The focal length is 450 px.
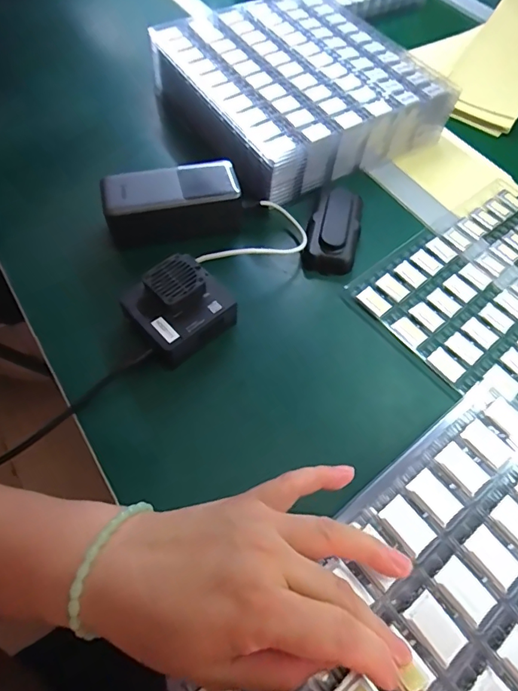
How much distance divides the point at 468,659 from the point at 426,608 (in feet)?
0.095

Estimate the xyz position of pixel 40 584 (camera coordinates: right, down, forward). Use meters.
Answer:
(-0.109, 0.119, 0.235)

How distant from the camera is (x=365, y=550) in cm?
23.7

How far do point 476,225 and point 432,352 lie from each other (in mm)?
176

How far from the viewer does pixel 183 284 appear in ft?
1.238

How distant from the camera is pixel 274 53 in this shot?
1.666ft

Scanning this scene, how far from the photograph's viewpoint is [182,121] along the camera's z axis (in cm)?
56.3

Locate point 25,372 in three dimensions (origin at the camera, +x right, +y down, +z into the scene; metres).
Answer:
(-0.548, 0.061, 1.078)

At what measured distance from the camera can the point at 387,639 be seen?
223 mm

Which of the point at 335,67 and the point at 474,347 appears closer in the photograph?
the point at 474,347

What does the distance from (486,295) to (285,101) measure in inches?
11.36

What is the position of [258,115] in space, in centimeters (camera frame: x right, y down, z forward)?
(-0.1, -23.8, 45.4)

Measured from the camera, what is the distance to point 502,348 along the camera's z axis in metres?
0.405

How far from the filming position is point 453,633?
24.4 centimetres

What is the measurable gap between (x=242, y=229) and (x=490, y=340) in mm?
267

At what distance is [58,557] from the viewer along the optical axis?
239mm

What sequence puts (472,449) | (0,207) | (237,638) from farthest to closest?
(0,207), (472,449), (237,638)

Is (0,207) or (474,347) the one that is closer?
(474,347)

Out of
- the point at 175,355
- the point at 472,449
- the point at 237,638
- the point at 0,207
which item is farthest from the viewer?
the point at 0,207

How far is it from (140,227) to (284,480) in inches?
11.41

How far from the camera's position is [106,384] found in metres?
0.370

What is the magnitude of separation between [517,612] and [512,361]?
21.5cm

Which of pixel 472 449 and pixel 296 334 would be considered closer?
pixel 472 449
